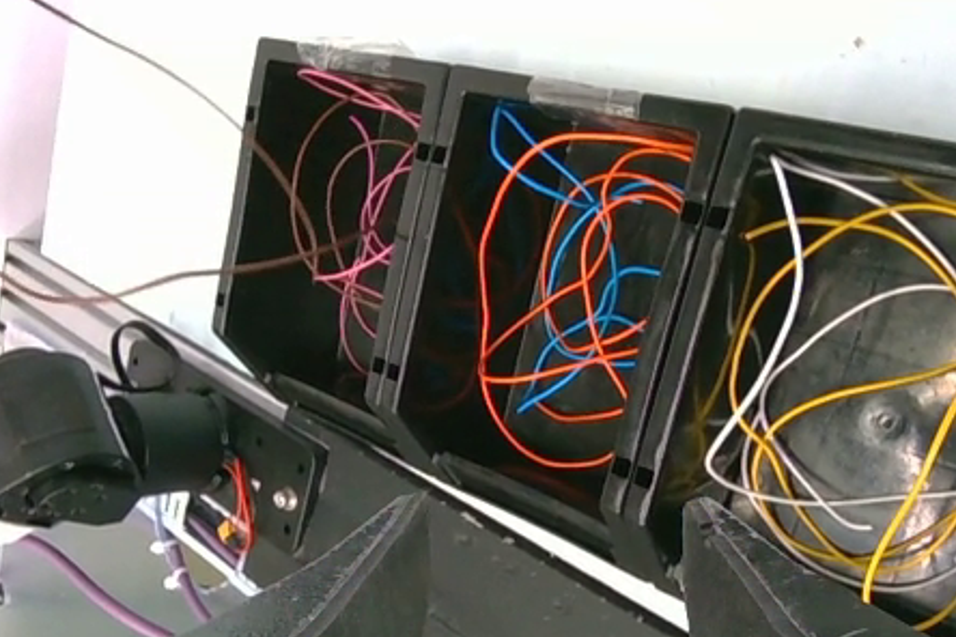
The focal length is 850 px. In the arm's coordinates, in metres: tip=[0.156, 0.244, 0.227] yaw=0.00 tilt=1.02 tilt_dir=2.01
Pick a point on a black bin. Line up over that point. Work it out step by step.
Black bin: at (875, 431)
Going straight down, the gripper lands at: (876, 458)
Error right in the picture: about 0.000 m
Error up in the picture: about 0.011 m
Picture right, in the arm's axes = (cos(yaw), sin(yaw)) = (cos(0.00), sin(0.00)) = (1.000, 0.000)
Picture up, in the arm's axes = (-sin(yaw), cos(yaw)) = (0.000, 1.000)
Move = error right * picture right + error up * picture up = 0.000 * (1.000, 0.000) + 0.011 * (0.000, 1.000) = (0.000, 0.011) m
Goal = tip + move = (0.156, 0.244) + (0.000, 0.011) = (0.156, 0.255) m
Length of the move = sqrt(0.000^2 + 0.011^2) = 0.011 m
Lined up already (within 0.02 m)? 0.011 < 0.02, so yes
